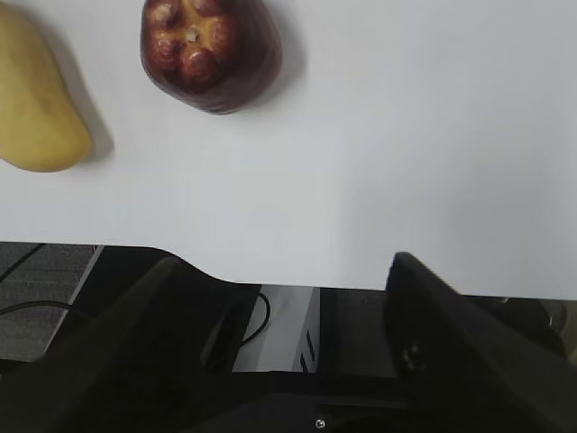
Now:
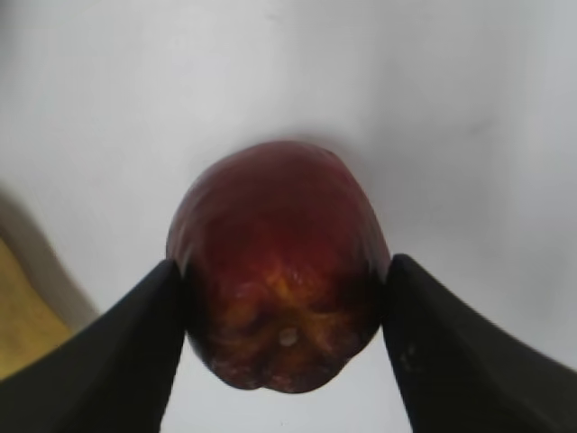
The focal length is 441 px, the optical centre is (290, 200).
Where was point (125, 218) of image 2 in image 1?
[133, 59]
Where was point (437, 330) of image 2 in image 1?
on the gripper
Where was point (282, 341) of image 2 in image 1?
[188, 37]
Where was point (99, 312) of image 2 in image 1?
[112, 134]
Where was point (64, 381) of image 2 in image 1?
on the gripper
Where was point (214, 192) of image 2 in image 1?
out of view
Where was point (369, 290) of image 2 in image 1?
[242, 23]
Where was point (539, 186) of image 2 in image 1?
[393, 36]
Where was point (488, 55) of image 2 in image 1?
out of view
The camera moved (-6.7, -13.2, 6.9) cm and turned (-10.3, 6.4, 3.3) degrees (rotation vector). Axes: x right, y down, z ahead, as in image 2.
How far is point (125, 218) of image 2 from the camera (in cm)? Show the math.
Match in image 1: (133, 59)
Lens distortion: small
Corrected for the turn = (133, 59) rotated by (10.3, -6.4, -3.3) degrees = (48, -33)
Shift in y = -33 - 218 = -251 px
Pixels from centre = -33 - 200 = -233 px
Depth = (focal length * move down - pixels from centre * move ahead) / shift = (441 * (-13.2) - (-233) * 6.9) / (-251) = (-5821.2 - (-1607.7)) / (-251) = -4213.5 / (-251) = 16.8 cm
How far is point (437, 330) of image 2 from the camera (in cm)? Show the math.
Match in image 1: it moves with the camera, so can't triangulate
Estimated depth: about 8.8 cm
